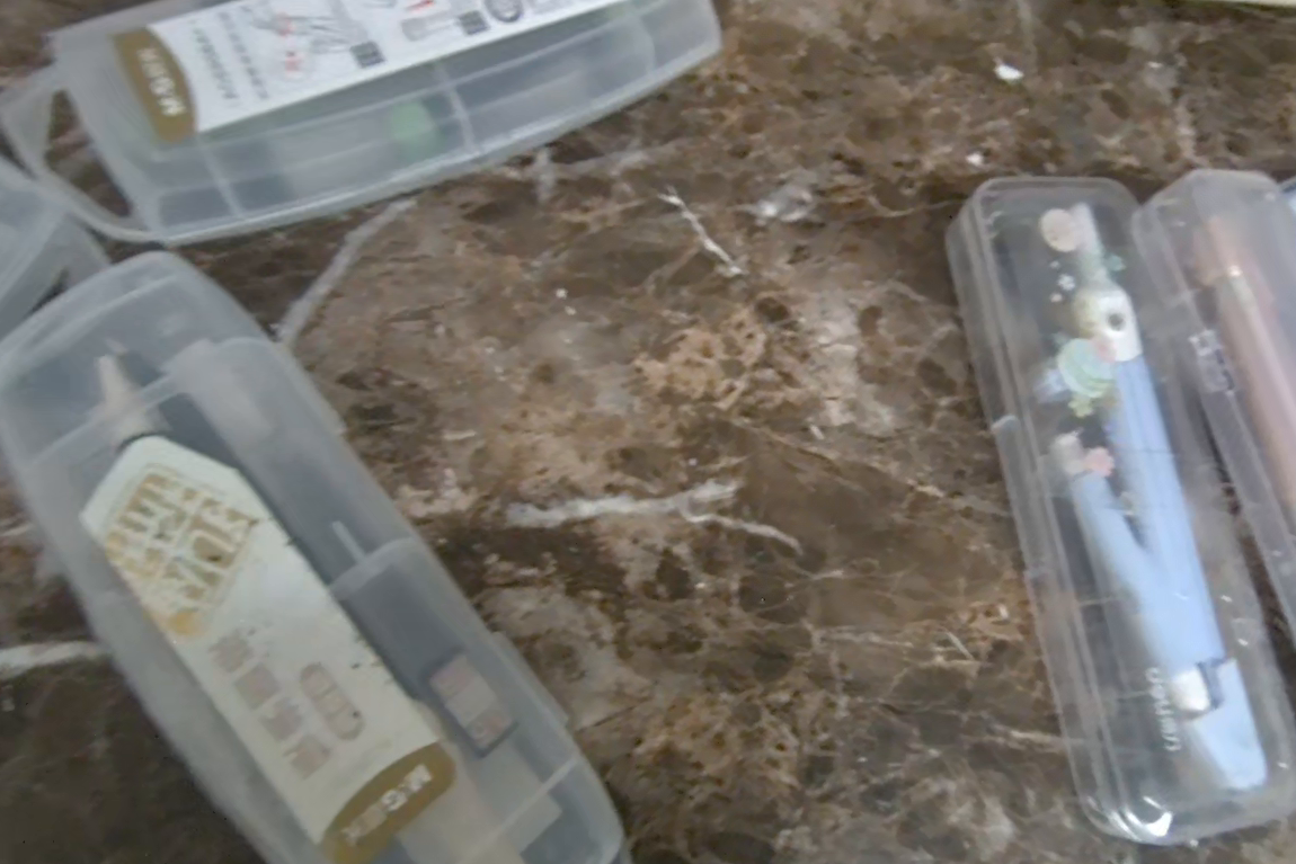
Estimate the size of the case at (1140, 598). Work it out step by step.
Real size ≈ 13.7 cm
Opposite edges: (1021, 179), (1208, 834)
Apparent size = √((1208 - 1021)² + (834 - 179)²) = 681 px
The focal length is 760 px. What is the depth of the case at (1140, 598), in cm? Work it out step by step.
Distance from the camera = focal length · real size / apparent size = 760 · 13.7 / 681 = 15.3 cm
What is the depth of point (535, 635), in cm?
14.5
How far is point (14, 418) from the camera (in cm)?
12.3
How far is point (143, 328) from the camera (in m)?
0.129
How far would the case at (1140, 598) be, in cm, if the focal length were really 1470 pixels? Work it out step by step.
Distance from the camera = focal length · real size / apparent size = 1470 · 13.7 / 681 = 29.6 cm
